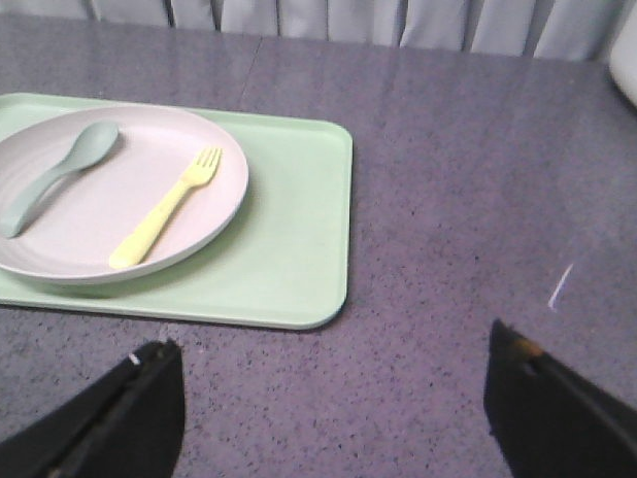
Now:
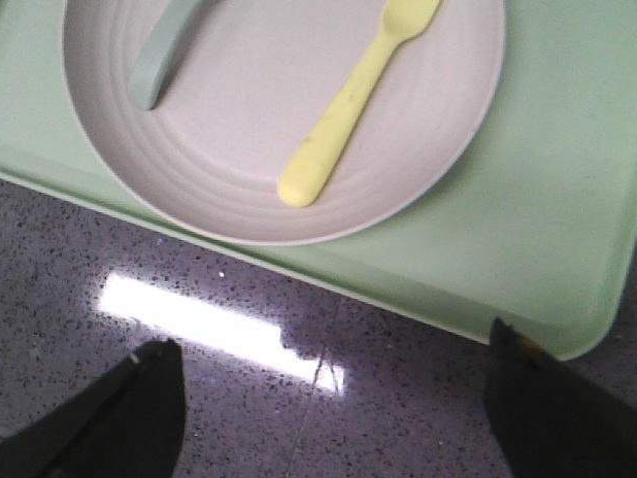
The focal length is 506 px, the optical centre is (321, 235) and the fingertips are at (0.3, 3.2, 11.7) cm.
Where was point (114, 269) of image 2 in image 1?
out of view
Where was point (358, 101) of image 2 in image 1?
[166, 211]
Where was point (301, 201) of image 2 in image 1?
[125, 264]
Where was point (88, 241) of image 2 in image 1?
out of view
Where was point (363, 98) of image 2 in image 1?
[169, 210]
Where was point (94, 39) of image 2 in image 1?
out of view
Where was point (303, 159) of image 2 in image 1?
[127, 243]
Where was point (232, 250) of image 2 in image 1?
[76, 308]
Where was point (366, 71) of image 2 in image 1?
[170, 198]
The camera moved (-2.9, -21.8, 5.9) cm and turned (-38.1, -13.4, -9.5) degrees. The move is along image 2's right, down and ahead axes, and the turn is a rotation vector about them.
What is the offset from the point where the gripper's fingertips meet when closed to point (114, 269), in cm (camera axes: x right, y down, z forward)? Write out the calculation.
Match in image 1: out of view, so can't triangulate
Depth ≈ 28.2 cm
Right of the camera = (x - centre x) × depth / focal length = (114 - 321) × 28.2 / 506 = -11.5 cm
Down from the camera = (y - centre y) × depth / focal length = (269 - 235) × 28.2 / 506 = 1.9 cm
Offset = (right, down, depth) - fingertips = (-11.5, 1.9, 28.2) - (0.3, 3.2, 11.7) = (-11.8, -1.3, 16.5) cm
Between the fingers? no
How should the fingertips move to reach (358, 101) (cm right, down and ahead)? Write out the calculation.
Match in image 1: (166, 211)
Lens distortion: small
Without the rotation = (166, 211) rotated by (38.1, 13.4, 9.5) degrees = (306, -215)
Parallax in y = -215 - 101 = -316 px
Pixels from centre = -215 - 235 = -450 px
Depth = (focal length × move down - pixels from centre × move ahead) / parallax = (506 × (-21.8) - (-450) × 5.9) / (-316) = (-11030.8 - (-2655)) / (-316) = -8375.8 / (-316) = 26.5 cm
Right of the camera = (x - centre x) × depth / focal length = (358 - 321) × 26.5 / 506 = 1.9 cm
Down from the camera = (y - centre y) × depth / focal length = (101 - 235) × 26.5 / 506 = -7.0 cm
Offset = (right, down, depth) - fingertips = (1.9, -7.0, 26.5) - (0.3, 3.2, 11.7) = (1.6, -10.2, 14.8) cm
Between the fingers? no
